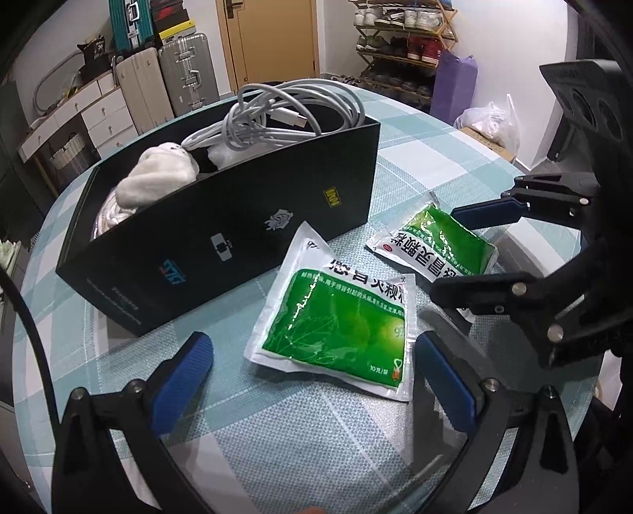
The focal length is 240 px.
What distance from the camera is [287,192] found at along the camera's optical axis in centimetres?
11.2

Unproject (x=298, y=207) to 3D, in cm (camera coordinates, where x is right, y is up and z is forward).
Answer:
(-0.8, 2.9, 12.3)

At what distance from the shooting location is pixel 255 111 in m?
0.113

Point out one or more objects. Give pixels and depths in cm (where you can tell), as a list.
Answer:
- black box (237, 233): 11.3 cm
- cables (277, 119)

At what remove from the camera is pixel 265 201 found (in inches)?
4.27

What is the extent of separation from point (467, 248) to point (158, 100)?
6.153 ft

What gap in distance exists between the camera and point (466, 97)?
92.0 centimetres

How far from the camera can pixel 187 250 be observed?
0.103 m

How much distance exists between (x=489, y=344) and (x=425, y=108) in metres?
1.548

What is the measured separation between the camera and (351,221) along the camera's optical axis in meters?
0.157

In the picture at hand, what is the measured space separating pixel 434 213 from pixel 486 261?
0.048m

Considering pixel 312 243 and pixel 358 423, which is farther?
pixel 312 243

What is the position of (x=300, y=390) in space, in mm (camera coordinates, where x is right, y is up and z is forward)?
(-7, -62, 106)

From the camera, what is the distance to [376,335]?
10.7cm

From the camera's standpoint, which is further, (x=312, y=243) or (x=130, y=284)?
(x=312, y=243)

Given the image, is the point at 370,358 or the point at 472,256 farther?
the point at 472,256

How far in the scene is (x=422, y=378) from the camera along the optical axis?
0.105 m

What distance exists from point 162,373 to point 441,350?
11.3 cm
